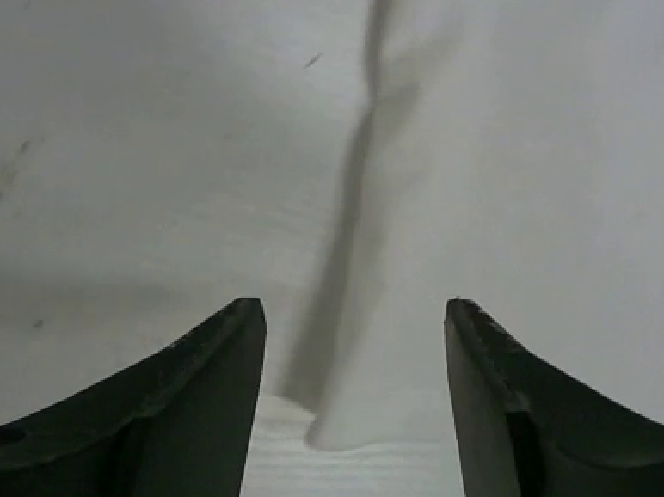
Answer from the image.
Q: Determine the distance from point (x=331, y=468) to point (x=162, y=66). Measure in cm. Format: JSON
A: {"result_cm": 13.3}
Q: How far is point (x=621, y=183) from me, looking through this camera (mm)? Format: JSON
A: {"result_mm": 232}
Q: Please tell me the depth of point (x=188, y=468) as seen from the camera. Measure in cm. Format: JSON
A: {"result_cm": 9.5}
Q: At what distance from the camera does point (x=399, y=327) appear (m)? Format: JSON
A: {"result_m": 0.215}
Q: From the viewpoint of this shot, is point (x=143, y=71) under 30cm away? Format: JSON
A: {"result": true}
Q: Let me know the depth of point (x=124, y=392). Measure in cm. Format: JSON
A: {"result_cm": 9.4}
